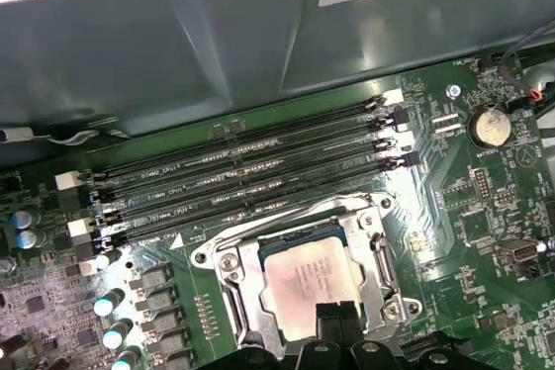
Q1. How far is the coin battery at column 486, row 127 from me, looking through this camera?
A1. Around 20.3 centimetres.

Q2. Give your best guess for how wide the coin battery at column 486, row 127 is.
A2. Around 2.3 centimetres.

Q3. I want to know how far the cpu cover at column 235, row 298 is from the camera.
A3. Around 18.3 centimetres.

